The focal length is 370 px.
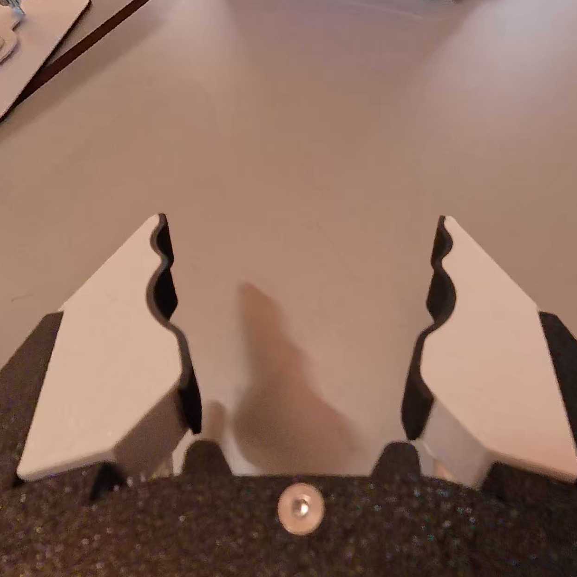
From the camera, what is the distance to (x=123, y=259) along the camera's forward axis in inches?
4.20

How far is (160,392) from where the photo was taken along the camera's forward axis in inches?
2.84

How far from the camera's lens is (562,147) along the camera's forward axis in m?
0.192

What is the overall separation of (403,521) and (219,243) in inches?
6.92

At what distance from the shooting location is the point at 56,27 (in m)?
0.360

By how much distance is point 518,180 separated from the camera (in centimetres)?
18.9

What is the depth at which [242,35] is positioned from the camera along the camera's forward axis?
0.301 m

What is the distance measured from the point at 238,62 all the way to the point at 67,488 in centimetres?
30.7

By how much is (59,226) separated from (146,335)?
0.198 meters

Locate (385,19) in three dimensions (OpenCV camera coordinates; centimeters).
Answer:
(7.7, -21.5, 27.3)

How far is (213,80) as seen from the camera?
0.915ft

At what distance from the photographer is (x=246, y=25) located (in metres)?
0.307

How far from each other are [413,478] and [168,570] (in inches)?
1.35

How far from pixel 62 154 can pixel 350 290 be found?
9.34 inches

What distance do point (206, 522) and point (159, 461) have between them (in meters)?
0.024

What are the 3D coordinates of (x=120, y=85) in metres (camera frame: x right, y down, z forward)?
(-0.139, -0.169, 0.299)

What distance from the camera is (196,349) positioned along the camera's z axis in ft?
0.605

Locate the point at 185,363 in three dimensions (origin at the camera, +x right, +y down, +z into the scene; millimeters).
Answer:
(-20, 14, 78)
